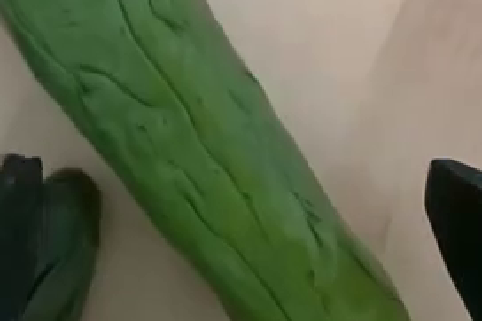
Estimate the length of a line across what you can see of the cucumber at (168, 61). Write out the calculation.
Real span: about 3.2 cm
Edges: (73, 121), (222, 28)
Span in pixels = sqrt((222 - 73)^2 + (121 - 28)^2) = 176 px
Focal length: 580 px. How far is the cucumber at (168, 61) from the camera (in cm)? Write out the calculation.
Depth = focal length * real span / span in pixels = 580 * 3.2 / 176 = 10.5 cm
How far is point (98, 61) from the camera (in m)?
0.098
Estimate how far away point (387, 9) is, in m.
0.133
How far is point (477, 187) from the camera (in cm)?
9.2
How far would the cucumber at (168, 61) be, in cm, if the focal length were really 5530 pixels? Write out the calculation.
Depth = focal length * real span / span in pixels = 5530 * 3.2 / 176 = 100.5 cm
